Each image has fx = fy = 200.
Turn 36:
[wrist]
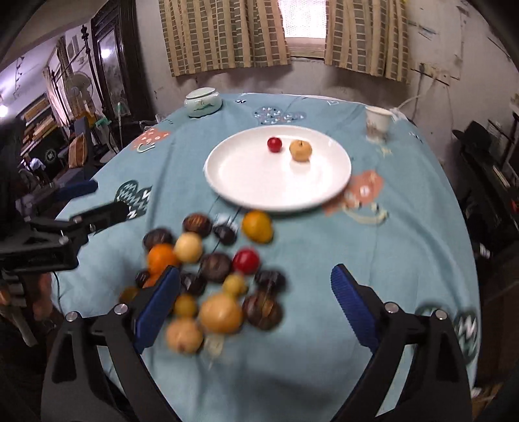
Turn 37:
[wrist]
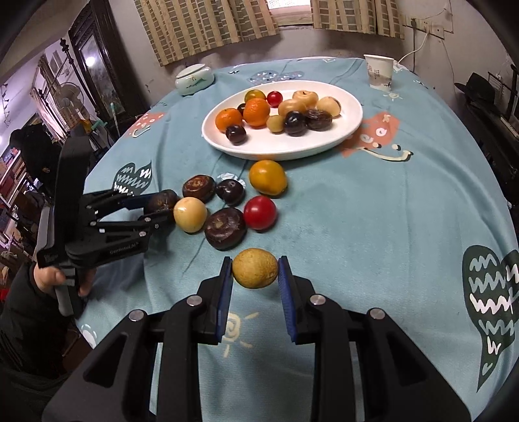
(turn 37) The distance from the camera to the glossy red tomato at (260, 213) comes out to 18.1 centimeters.
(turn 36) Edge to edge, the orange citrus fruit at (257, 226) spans 3.9 centimeters.
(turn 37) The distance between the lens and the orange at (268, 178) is 19.9 centimeters.
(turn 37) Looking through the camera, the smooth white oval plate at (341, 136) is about 20.2 centimeters away.
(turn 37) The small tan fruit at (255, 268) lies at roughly 10.7 centimeters from the camera.
